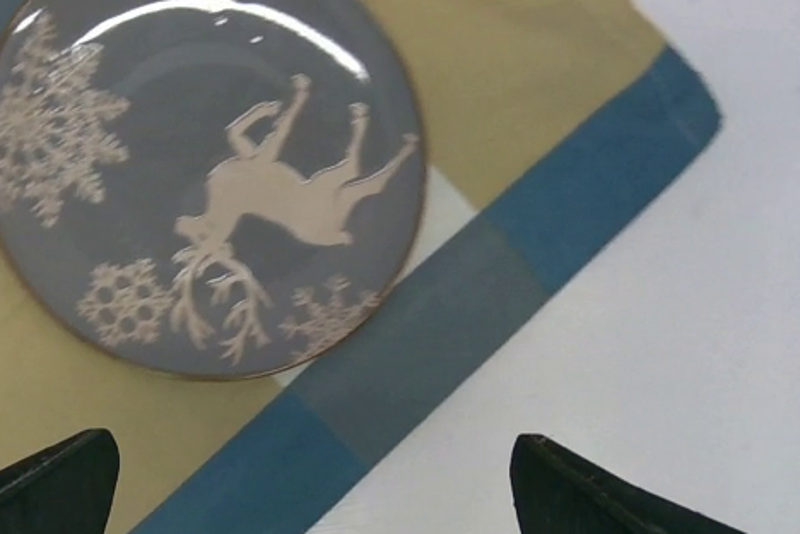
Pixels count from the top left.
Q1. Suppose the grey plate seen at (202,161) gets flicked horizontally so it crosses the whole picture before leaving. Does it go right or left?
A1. right

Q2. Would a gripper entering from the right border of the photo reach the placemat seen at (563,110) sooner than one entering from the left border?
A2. yes

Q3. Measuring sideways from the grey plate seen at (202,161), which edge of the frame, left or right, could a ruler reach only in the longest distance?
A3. right

